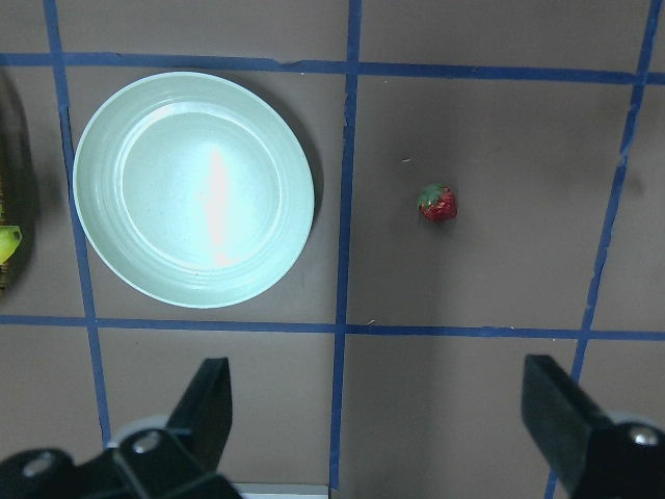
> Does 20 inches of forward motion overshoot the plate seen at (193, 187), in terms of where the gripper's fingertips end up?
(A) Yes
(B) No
A
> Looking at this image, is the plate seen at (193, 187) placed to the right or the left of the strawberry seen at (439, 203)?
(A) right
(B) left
B
